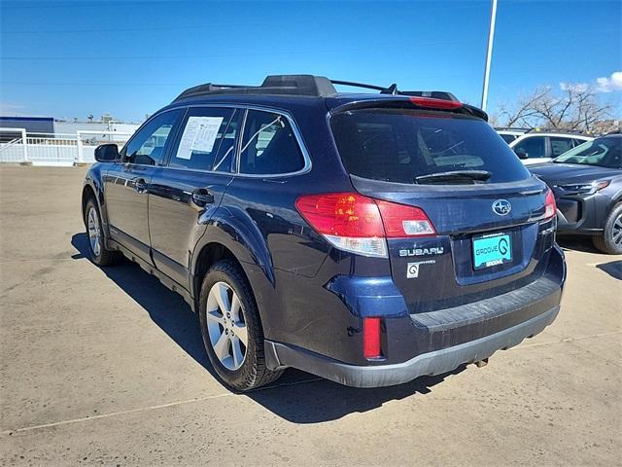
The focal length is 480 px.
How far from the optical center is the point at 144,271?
5527 millimetres

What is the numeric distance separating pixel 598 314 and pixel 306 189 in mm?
3669

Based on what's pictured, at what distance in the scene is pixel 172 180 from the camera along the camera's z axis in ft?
12.1

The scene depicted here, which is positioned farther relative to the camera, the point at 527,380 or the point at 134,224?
the point at 134,224

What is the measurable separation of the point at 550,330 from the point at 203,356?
9.73ft

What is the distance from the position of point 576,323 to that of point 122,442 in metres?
3.90

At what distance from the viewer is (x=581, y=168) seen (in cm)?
715

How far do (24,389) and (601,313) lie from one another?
487 centimetres

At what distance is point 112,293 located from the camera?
189 inches

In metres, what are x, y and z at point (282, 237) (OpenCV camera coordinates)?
(-0.15, 0.02, 2.53)

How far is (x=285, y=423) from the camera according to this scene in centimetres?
277

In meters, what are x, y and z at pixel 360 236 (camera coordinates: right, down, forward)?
(0.23, 0.02, 2.24)

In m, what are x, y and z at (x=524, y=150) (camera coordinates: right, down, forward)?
(4.78, -1.86, 10.84)

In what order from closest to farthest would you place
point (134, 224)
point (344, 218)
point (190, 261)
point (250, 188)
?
1. point (344, 218)
2. point (250, 188)
3. point (190, 261)
4. point (134, 224)

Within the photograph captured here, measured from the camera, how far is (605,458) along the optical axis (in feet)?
8.36

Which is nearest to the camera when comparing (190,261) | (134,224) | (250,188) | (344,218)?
(344,218)

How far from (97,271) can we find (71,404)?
9.50 ft

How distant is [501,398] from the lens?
309 cm

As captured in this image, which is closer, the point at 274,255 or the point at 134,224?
the point at 274,255

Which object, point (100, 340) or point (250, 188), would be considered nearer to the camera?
point (250, 188)

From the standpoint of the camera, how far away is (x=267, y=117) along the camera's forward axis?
9.84 ft

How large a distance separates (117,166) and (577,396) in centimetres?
448

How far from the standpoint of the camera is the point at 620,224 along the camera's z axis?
6816mm
